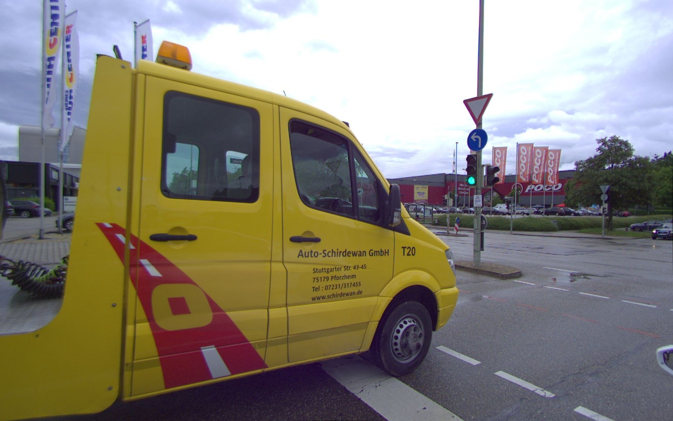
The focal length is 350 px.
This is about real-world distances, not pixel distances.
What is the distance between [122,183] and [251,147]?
2.59 ft

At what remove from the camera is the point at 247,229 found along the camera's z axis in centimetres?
229

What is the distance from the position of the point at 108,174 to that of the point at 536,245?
1947 centimetres

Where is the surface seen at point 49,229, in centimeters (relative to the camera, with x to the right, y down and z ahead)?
(-146, 8, 174)

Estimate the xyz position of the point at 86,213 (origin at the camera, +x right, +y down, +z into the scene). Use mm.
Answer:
(-1354, 4, 1851)

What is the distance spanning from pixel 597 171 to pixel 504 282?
115 feet

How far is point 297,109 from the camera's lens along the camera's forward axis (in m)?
2.59

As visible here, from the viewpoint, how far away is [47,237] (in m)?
1.74

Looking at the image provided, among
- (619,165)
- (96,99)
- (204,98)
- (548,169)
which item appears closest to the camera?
(96,99)

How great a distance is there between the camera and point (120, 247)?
75.6 inches

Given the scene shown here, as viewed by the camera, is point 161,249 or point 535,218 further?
point 535,218

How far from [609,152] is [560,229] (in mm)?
8609

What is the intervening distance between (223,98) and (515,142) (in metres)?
41.5

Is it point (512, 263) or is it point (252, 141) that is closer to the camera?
point (252, 141)

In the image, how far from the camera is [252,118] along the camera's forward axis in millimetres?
2358

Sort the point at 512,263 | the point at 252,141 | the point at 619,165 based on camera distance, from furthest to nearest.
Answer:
the point at 619,165, the point at 512,263, the point at 252,141

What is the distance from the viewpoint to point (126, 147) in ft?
6.34

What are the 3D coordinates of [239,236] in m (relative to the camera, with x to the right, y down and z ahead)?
(-0.65, 0.15, 2.26)

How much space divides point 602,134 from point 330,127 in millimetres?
44181

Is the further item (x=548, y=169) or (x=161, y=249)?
(x=548, y=169)

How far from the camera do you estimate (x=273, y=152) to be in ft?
8.15

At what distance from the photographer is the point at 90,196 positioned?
6.14 ft

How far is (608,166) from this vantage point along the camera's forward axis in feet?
113
